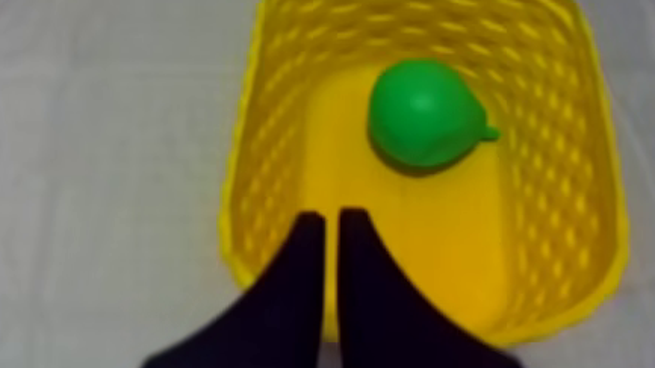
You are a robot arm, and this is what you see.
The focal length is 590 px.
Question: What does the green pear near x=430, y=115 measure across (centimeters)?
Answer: Roughly 6.5 centimeters.

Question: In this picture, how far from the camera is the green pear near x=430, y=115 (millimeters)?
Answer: Roughly 329 millimeters.

